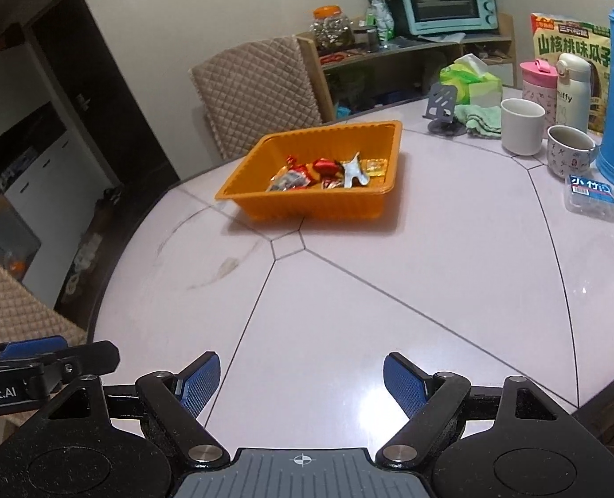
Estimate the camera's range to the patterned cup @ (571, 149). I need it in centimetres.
36.9 centimetres
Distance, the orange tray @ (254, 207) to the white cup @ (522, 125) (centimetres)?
47.5 centimetres
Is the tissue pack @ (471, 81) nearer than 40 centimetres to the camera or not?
no
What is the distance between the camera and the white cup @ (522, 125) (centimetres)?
44.4 centimetres
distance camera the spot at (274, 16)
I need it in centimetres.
119.1 centimetres
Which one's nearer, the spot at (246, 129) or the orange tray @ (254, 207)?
the orange tray @ (254, 207)
